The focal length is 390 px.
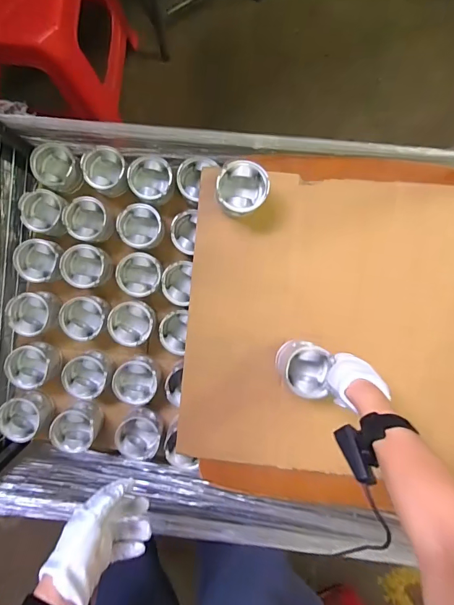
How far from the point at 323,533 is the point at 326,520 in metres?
0.04

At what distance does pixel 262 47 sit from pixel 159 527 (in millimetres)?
1213

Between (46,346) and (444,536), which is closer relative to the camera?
(444,536)

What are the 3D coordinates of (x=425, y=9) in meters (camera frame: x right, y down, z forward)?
(0.554, -0.850, 1.125)

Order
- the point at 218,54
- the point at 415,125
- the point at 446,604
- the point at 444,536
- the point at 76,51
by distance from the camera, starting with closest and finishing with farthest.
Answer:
the point at 446,604 < the point at 444,536 < the point at 76,51 < the point at 218,54 < the point at 415,125

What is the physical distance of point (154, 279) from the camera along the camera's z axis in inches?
31.98

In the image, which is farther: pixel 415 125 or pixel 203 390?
pixel 415 125

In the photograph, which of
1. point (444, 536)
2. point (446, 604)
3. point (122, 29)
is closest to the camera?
point (446, 604)

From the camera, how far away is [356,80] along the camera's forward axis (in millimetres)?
1149

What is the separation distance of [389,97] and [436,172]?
540 millimetres

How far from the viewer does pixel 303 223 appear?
2.574 ft

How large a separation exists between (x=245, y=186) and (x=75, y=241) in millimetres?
388

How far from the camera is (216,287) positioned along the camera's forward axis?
77.0cm

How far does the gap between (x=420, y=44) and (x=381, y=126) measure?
0.799 feet

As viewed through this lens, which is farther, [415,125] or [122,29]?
[415,125]

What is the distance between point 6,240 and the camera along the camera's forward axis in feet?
2.49

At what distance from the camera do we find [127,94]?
3.559 ft

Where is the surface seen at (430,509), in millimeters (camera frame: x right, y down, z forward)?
(187, 192, 416)

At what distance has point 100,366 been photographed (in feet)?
2.54

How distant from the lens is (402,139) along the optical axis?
115.9 cm

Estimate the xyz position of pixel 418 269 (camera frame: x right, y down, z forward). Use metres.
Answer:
(0.352, -0.071, 0.788)

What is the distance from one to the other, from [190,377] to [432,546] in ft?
1.52

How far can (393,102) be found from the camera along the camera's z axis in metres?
1.16
